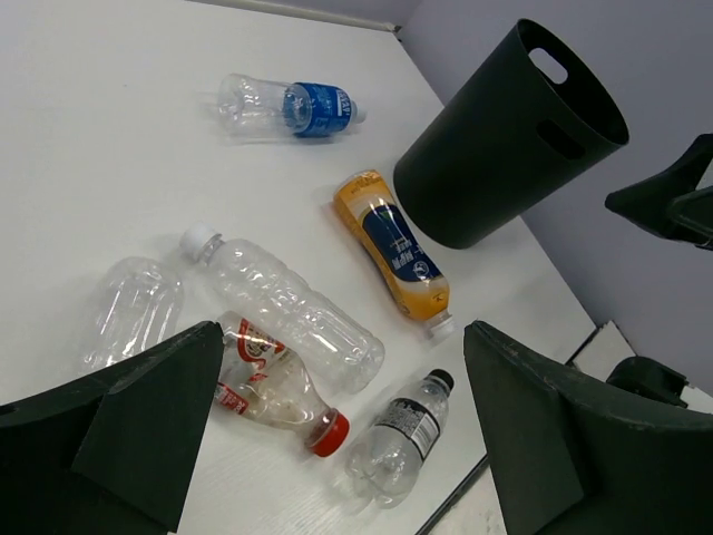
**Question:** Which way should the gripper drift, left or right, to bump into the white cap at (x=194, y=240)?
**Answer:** left

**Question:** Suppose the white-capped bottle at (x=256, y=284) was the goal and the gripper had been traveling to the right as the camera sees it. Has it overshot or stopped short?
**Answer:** overshot

